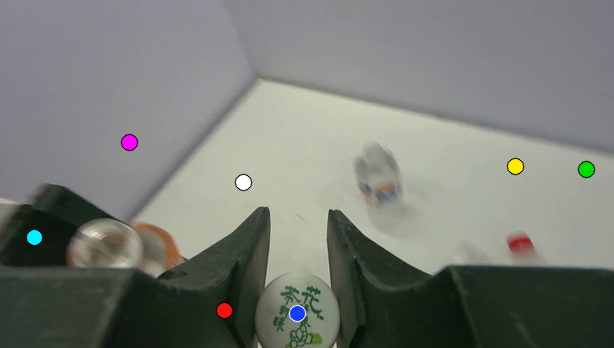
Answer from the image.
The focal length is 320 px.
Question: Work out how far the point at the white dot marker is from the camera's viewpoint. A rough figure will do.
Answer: 783 mm

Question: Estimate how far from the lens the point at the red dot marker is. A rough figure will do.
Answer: 65 mm

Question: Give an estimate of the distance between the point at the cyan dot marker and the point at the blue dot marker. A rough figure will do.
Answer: 225 mm

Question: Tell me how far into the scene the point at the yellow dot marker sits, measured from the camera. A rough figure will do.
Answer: 620 mm

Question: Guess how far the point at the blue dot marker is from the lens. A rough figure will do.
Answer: 105 mm

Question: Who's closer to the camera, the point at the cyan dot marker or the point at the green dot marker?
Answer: the point at the cyan dot marker

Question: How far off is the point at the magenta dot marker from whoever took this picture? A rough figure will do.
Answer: 734 mm

